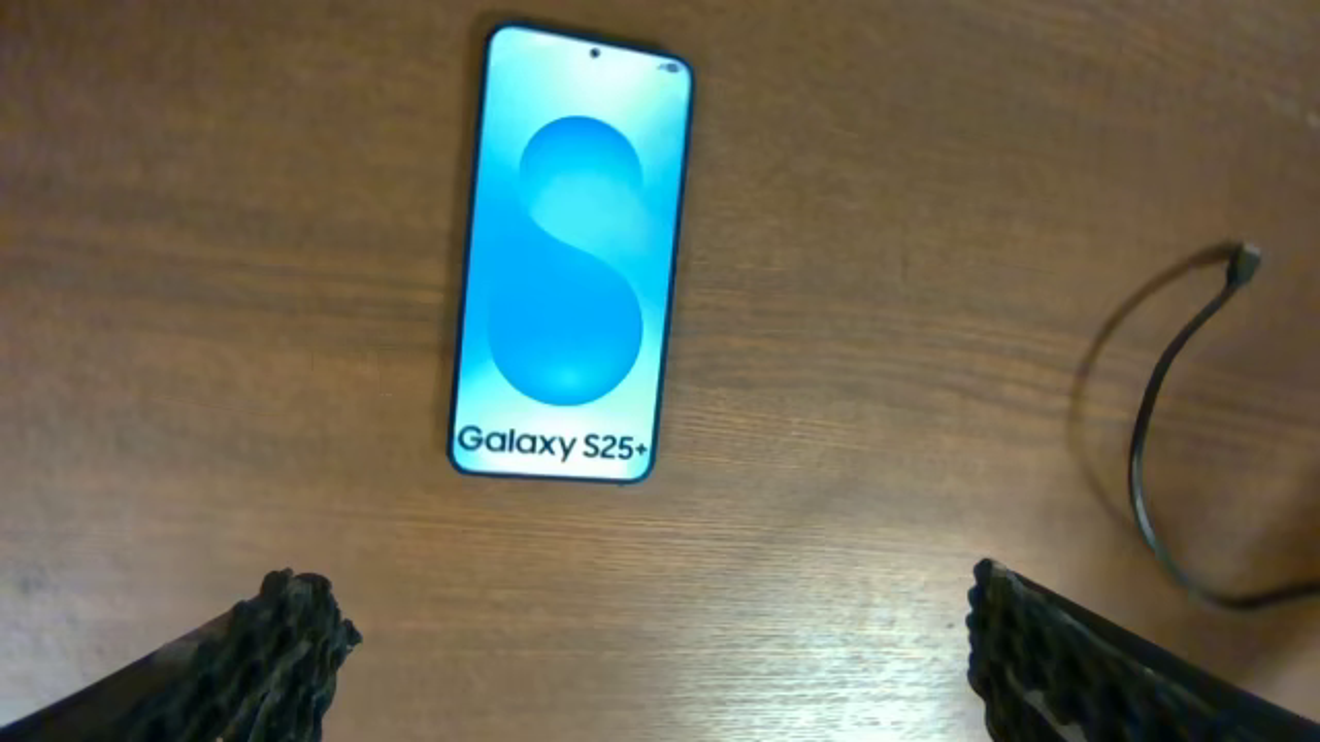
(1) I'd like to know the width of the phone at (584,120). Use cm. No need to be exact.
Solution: Approx. 8 cm
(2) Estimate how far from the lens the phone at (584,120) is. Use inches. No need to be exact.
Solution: Approx. 10 in
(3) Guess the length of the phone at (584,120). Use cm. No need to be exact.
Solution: Approx. 16 cm
